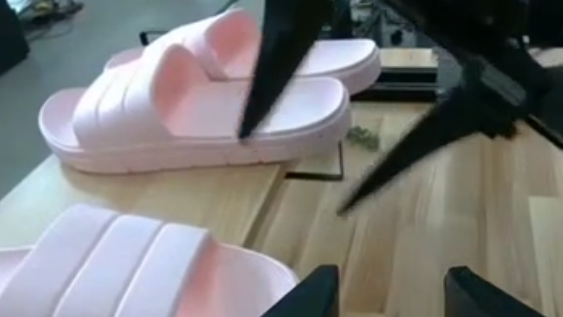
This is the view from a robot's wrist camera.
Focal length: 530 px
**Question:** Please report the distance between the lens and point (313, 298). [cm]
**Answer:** Roughly 8.5 centimetres

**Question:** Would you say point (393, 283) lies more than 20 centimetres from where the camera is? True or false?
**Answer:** True

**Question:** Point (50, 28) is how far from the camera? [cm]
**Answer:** Roughly 410.6 centimetres

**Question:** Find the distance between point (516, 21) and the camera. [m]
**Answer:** Roughly 0.203 metres

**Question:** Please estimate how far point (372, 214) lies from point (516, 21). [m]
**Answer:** Roughly 0.367 metres

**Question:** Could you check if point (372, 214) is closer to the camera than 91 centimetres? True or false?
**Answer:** True

